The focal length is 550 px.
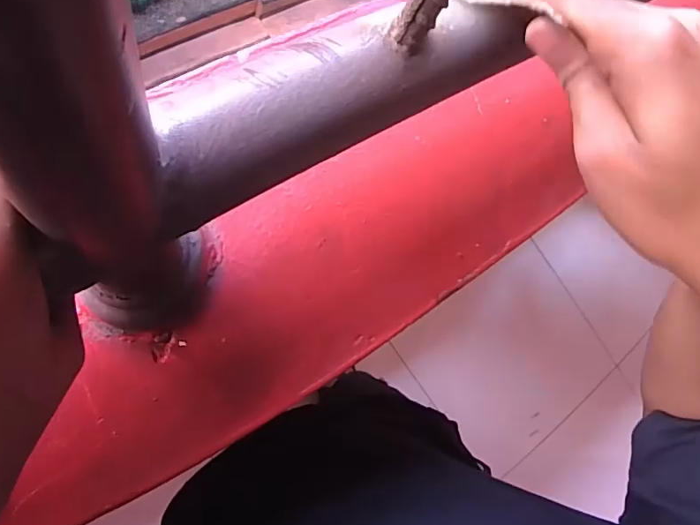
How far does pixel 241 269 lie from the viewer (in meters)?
0.247

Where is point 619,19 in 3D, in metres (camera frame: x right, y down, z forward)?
(0.085, -0.075, 0.143)

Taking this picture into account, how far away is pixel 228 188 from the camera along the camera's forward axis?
0.566ft

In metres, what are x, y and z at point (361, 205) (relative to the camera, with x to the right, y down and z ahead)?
(0.006, -0.028, 0.267)

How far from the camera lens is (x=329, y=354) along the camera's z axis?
247mm

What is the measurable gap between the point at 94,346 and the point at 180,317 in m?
0.043

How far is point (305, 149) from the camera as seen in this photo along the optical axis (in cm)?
18.2

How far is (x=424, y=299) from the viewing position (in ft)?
0.866

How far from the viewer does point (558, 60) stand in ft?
0.580

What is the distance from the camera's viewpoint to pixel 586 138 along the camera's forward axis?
16.6 cm

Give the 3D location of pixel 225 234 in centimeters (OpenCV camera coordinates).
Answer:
(-5.8, -1.2, 24.9)

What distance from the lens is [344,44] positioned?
7.01 inches

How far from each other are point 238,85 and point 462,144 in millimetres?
157

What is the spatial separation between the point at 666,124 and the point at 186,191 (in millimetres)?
149

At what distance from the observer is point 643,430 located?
307 mm
